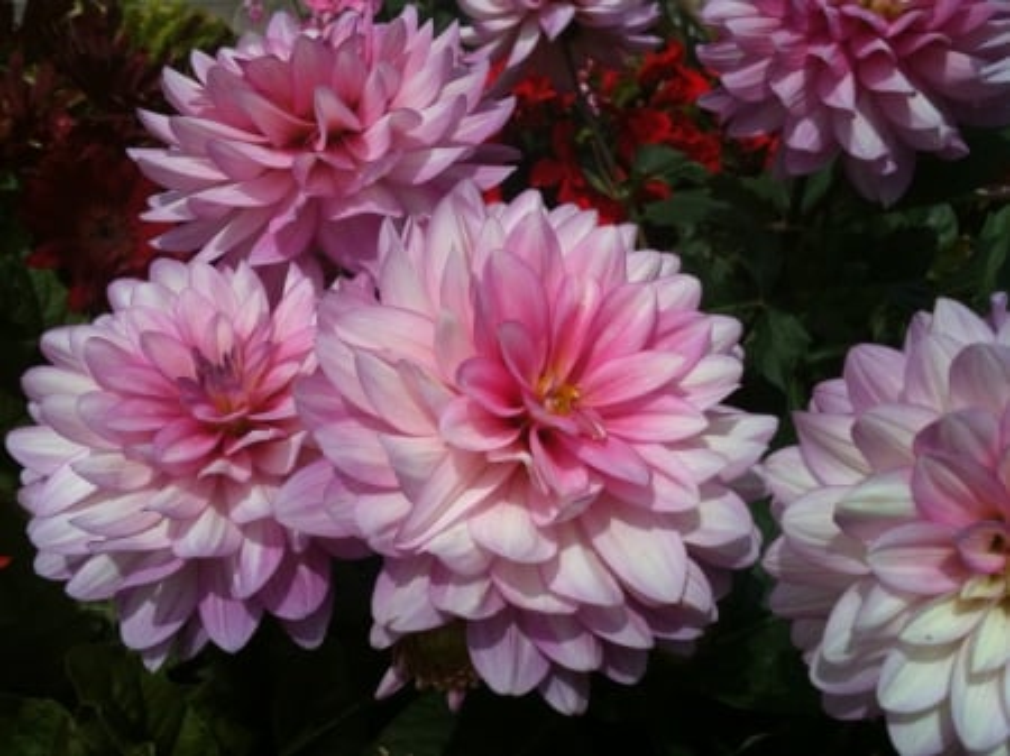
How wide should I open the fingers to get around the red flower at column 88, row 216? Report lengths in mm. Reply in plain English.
It's about 61 mm across.
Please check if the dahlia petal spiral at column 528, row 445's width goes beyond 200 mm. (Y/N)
N
